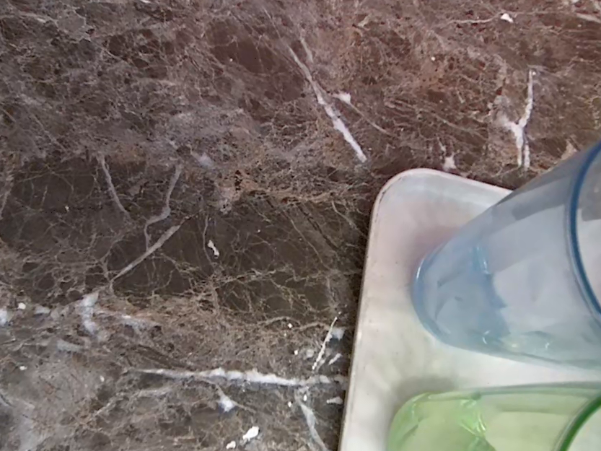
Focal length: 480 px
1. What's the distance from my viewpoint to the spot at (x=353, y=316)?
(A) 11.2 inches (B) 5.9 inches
A
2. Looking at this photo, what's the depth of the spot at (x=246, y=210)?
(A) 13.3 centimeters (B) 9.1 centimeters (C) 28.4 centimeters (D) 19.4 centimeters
C
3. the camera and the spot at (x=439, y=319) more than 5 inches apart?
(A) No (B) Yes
B
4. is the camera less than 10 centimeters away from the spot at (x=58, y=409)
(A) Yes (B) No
B
